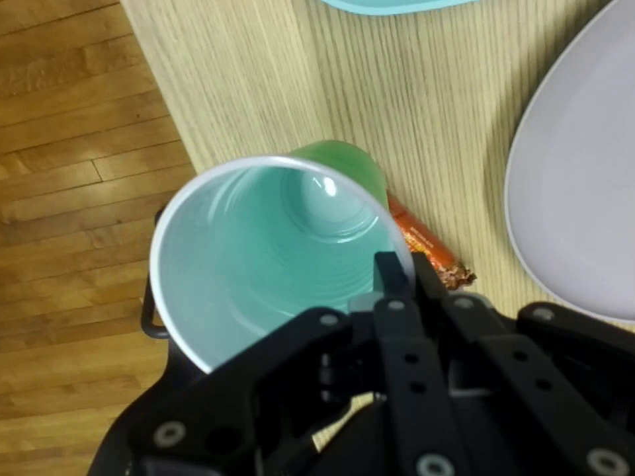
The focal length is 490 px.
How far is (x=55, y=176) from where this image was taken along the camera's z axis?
3.820 feet

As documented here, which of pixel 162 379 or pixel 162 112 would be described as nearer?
pixel 162 379

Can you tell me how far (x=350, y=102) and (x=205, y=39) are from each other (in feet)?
0.312

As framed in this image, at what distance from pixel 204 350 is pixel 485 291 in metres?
0.262

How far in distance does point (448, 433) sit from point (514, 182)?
0.275m

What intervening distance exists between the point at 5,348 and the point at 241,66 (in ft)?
5.124

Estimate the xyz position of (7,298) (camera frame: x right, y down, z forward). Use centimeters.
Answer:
(-88.3, 17.3, 137.6)

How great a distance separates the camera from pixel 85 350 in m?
1.471

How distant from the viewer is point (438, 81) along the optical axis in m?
0.294

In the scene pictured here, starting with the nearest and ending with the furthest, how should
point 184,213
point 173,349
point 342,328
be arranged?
point 342,328
point 184,213
point 173,349

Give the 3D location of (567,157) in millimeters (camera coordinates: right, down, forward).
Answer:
(160, -52, 312)

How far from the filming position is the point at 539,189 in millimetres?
323

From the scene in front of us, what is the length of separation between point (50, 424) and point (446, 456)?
1947 millimetres

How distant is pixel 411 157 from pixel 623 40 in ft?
0.436

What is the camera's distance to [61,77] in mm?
1036

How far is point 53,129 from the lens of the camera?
109.9cm

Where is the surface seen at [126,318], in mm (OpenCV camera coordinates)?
(-550, 234, 1393)

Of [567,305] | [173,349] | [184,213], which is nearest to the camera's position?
[184,213]

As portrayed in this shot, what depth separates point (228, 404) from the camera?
0.305ft

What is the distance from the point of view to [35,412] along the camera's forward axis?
64.36 inches

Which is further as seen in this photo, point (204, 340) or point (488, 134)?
point (488, 134)

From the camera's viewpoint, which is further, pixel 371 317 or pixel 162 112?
pixel 162 112

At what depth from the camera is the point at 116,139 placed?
3.624ft
